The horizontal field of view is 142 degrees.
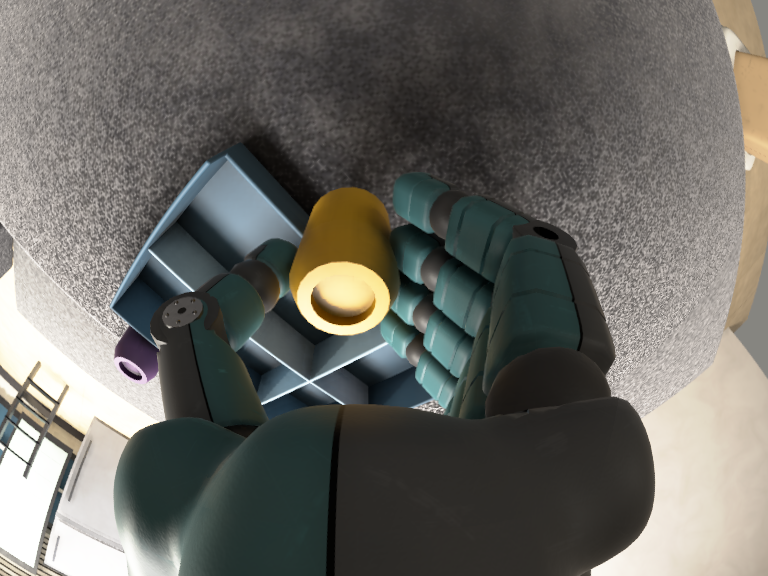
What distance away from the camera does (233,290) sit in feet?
0.401

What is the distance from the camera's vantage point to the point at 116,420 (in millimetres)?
2108

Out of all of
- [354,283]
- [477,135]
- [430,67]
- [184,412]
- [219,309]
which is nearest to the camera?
[184,412]

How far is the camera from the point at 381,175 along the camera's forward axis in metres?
0.232

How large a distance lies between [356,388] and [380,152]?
0.263m

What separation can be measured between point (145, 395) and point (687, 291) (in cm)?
275.9

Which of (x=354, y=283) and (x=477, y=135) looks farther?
(x=477, y=135)

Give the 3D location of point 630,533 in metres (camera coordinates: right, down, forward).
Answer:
(0.035, 0.035, 0.024)

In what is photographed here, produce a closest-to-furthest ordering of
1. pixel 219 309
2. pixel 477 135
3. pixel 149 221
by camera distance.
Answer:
pixel 219 309
pixel 477 135
pixel 149 221

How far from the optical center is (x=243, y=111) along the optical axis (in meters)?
0.192

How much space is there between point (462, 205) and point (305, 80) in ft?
0.533

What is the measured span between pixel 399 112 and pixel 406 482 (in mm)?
230

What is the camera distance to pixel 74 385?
1787mm

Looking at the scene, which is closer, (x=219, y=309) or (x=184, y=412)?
(x=184, y=412)

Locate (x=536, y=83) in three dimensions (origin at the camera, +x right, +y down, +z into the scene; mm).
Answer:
(119, -160, 185)

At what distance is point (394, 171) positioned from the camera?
0.755 ft

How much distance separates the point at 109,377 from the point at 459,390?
2.643 meters

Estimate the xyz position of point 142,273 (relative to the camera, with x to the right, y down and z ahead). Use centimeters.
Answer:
(-25.9, -1.6, 26.3)

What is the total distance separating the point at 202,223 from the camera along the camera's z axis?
238 mm

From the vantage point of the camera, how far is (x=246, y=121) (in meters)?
0.197

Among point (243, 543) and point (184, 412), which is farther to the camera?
point (184, 412)

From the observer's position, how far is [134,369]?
0.249 meters

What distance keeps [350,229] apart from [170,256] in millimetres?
175
